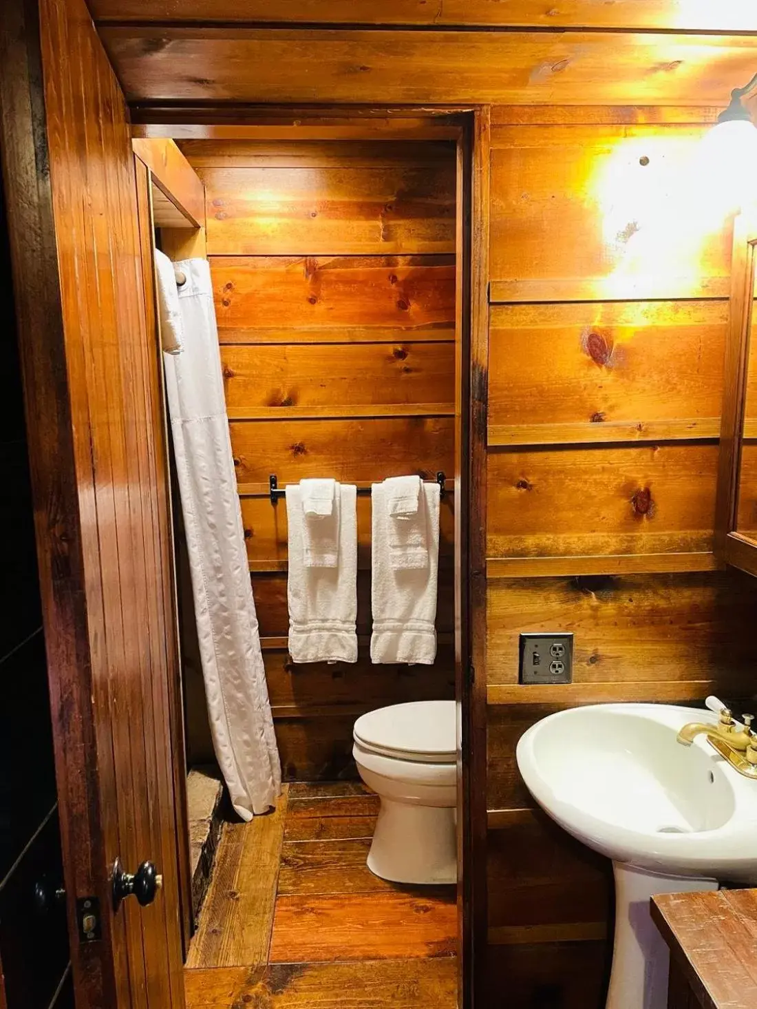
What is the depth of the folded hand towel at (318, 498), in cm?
243.8
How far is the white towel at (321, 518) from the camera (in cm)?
248.2
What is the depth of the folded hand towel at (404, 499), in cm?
245.3
